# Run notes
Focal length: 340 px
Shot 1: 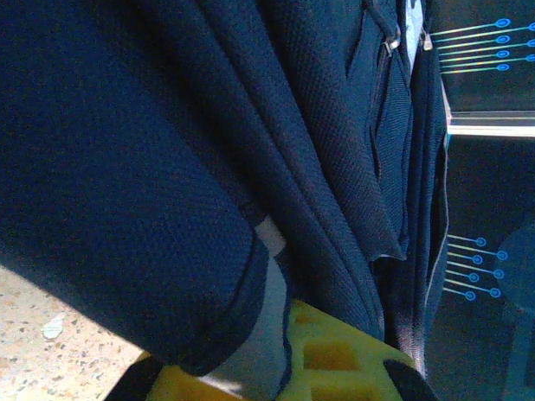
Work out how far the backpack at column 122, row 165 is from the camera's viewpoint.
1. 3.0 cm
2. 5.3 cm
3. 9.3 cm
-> 2. 5.3 cm
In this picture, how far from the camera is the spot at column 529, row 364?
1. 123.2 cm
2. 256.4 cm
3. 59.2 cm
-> 3. 59.2 cm
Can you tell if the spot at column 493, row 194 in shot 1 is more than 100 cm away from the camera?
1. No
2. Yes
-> 1. No
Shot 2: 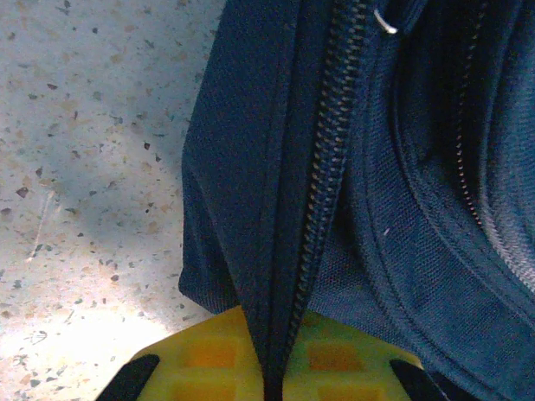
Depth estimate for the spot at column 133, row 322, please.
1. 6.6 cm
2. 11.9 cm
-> 2. 11.9 cm
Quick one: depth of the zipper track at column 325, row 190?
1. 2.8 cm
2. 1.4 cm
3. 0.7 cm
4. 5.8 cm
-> 4. 5.8 cm
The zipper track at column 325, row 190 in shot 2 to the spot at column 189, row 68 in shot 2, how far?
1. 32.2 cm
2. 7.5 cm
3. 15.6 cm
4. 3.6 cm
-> 2. 7.5 cm
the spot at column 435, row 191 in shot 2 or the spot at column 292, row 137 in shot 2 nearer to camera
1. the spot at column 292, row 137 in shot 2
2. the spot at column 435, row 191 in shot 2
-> 1. the spot at column 292, row 137 in shot 2
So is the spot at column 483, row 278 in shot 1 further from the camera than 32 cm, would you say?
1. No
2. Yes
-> 2. Yes
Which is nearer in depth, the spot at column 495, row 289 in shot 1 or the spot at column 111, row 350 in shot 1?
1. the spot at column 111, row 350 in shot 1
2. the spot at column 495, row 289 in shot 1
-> 1. the spot at column 111, row 350 in shot 1
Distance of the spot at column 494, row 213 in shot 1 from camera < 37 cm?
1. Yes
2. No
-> 2. No
